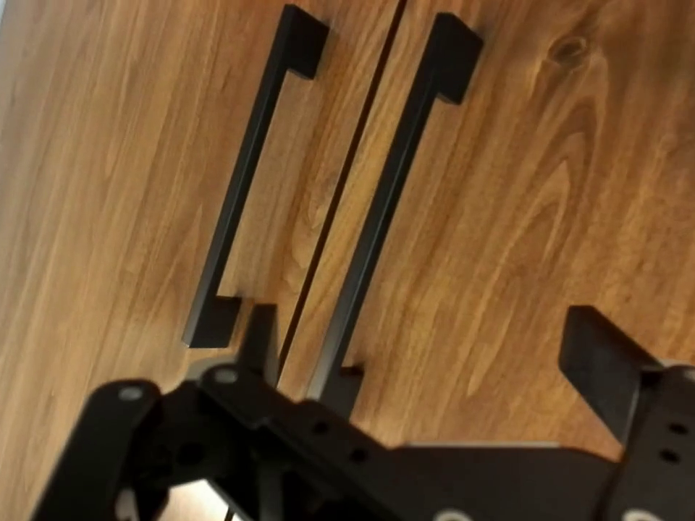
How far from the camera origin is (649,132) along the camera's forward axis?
22.8cm

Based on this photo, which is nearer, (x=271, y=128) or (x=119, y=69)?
(x=271, y=128)

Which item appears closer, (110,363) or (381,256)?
(381,256)

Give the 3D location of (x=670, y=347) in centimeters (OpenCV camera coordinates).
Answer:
(12.7, 3.4, 21.6)

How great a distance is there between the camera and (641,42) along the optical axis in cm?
23.4

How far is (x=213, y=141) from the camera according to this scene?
1.267 feet

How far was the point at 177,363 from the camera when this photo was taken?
384mm

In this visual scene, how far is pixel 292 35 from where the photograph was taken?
312 millimetres

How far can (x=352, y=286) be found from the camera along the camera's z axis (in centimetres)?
26.3

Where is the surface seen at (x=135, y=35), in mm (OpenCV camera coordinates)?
(-189, -200, 463)

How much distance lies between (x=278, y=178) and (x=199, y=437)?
0.824 feet

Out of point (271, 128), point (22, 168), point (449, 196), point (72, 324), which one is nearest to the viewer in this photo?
point (449, 196)

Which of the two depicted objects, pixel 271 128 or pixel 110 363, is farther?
pixel 110 363

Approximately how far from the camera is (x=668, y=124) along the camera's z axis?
22.5 centimetres

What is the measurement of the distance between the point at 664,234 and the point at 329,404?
0.17 metres

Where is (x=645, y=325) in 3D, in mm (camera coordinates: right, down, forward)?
(120, 27, 222)

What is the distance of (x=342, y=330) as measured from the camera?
26.4cm

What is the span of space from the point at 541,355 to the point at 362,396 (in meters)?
0.10

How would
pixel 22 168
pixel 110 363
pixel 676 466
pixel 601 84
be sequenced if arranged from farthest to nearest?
pixel 22 168, pixel 110 363, pixel 601 84, pixel 676 466

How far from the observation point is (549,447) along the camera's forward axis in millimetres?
98

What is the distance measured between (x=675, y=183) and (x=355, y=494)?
0.675 ft

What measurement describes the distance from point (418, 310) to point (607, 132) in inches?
4.68

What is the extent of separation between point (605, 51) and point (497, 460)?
21.3cm
